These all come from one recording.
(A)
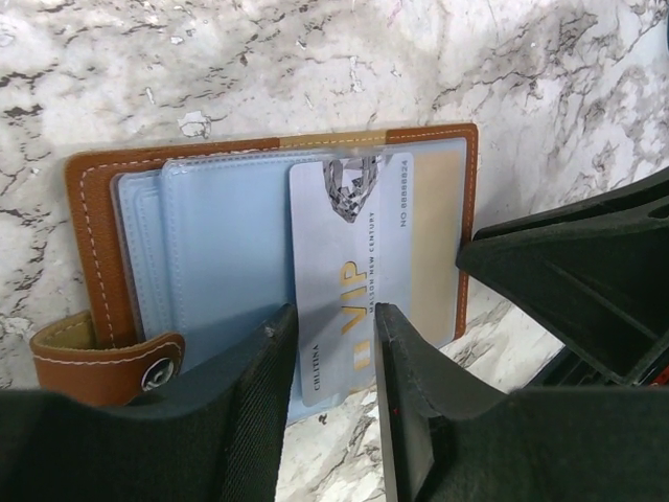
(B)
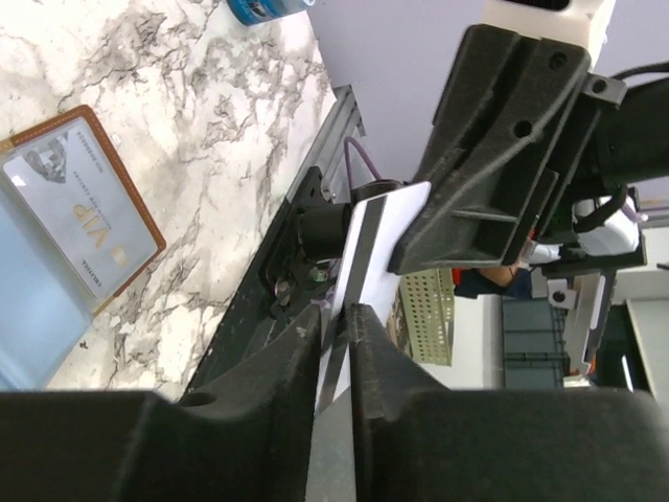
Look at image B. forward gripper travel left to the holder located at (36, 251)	66 mm
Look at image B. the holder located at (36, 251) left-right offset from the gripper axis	153 mm left
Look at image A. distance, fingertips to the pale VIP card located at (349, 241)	27 mm
